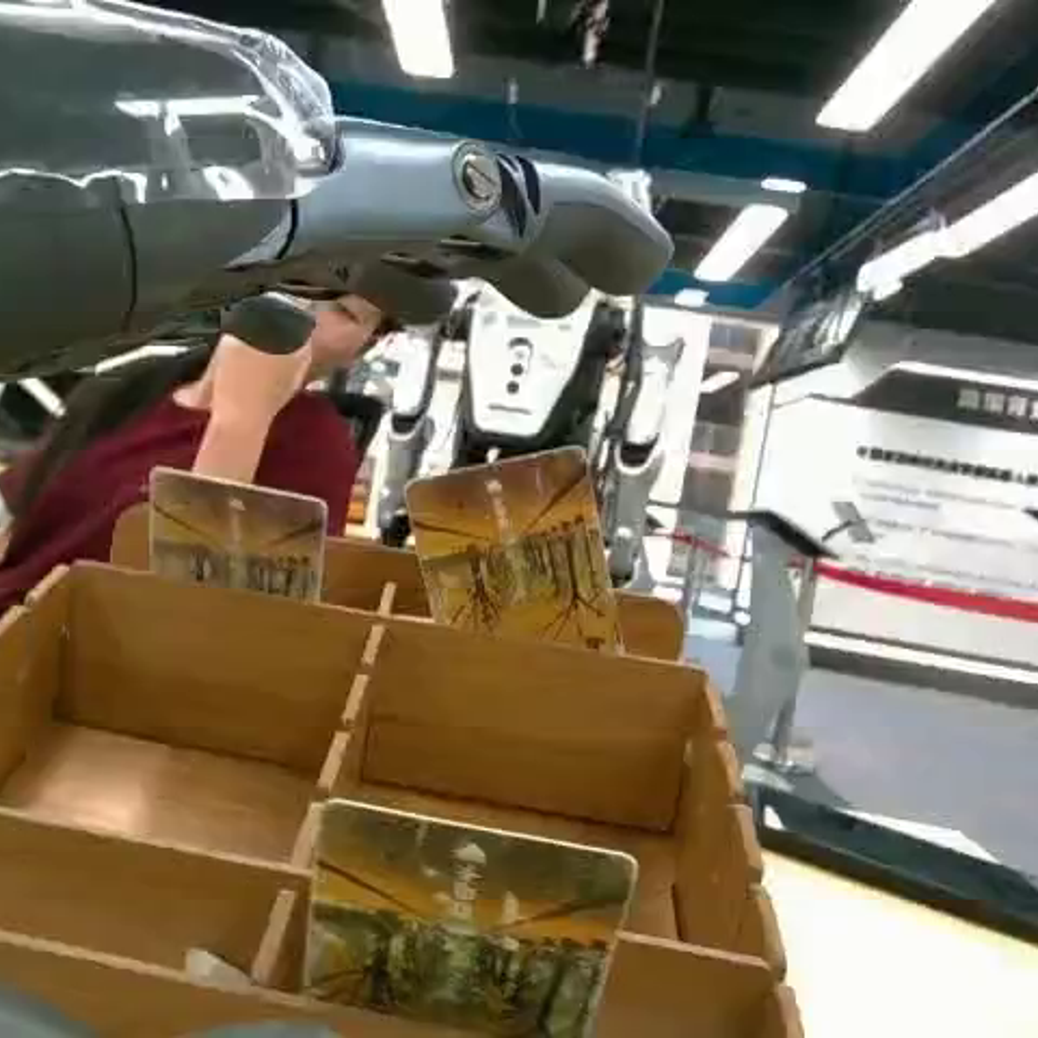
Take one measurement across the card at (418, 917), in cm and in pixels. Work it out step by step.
Real size: about 5.3 cm
Edge pixels: (311, 897), (609, 954)
Size in pixels = sqrt((609 - 311)^2 + (954 - 897)^2) = 303 px
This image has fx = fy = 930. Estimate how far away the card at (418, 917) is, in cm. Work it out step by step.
Depth = focal length * real size / size in pixels = 930 * 5.3 / 303 = 16.3 cm
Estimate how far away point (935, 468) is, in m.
4.328
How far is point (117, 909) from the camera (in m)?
0.188
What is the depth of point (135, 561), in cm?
29.9
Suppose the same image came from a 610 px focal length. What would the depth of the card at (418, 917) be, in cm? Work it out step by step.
Depth = focal length * real size / size in pixels = 610 * 5.3 / 303 = 10.7 cm
